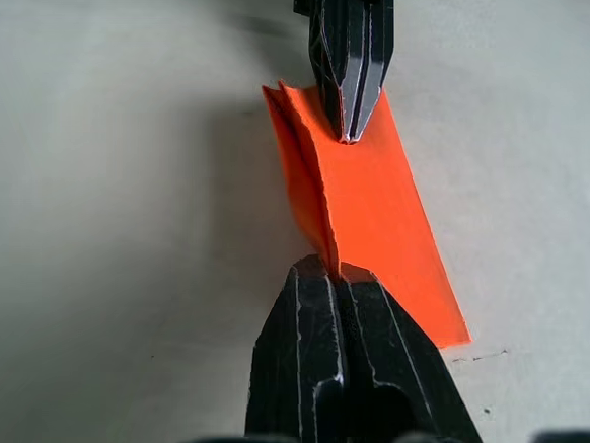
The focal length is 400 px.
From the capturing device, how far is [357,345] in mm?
65

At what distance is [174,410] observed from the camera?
102mm

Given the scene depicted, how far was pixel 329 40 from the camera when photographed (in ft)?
0.48

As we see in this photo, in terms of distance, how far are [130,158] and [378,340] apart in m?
0.11

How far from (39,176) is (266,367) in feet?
0.35

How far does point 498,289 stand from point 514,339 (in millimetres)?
19

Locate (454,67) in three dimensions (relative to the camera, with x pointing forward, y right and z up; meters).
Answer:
(0.219, 0.089, 0.086)

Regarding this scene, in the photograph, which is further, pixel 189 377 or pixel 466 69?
pixel 466 69

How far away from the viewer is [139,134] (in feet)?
0.47

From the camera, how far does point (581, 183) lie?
7.60 inches

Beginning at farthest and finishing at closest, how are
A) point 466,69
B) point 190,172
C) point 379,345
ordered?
point 466,69 → point 190,172 → point 379,345

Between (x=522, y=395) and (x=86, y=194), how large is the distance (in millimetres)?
156

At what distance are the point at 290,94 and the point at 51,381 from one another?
11.9 centimetres

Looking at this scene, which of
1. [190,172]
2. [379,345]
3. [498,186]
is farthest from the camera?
[498,186]

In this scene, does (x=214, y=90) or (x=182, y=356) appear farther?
(x=214, y=90)

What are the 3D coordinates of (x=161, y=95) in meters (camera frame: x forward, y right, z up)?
(0.157, -0.053, 0.050)

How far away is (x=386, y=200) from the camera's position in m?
0.14

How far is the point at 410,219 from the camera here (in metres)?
0.14

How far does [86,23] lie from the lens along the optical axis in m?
0.17

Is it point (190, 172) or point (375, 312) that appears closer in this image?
point (375, 312)

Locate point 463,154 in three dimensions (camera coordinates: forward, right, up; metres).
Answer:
(0.182, 0.079, 0.031)

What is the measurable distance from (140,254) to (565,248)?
6.66 inches

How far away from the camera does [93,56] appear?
0.522ft
